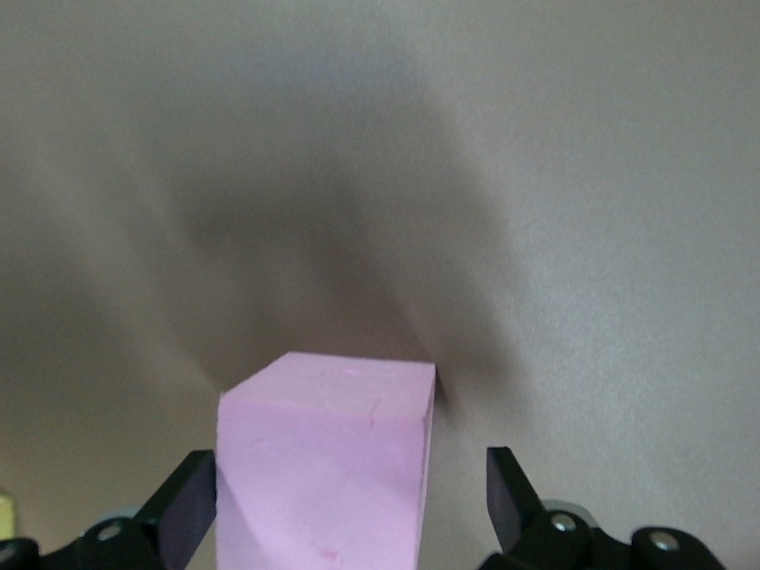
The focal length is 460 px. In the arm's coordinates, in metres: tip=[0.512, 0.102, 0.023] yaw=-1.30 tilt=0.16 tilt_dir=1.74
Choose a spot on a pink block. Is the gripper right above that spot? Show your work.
Pink block: at (323, 436)
Spot straight below the gripper: (352, 454)
Offset right in the picture ≈ -0.001 m
Offset up in the picture ≈ 0.022 m
Picture right, in the arm's axes = (cos(yaw), sin(yaw)) = (cos(-1.30), sin(-1.30)) = (0.267, -0.964)
Picture up, in the arm's axes = (-sin(yaw), cos(yaw)) = (0.964, 0.267)
Move = offset right * picture right + offset up * picture up = -0.001 * (0.267, -0.964) + 0.022 * (0.964, 0.267) = (0.021, 0.007) m
Target = tip + move = (0.512, 0.102) + (0.021, 0.007) = (0.533, 0.109) m
Length of the move = sqrt(0.021^2 + 0.007^2) = 0.022 m
Lined up (within 0.02 m)? 0.022 >= 0.02, so no
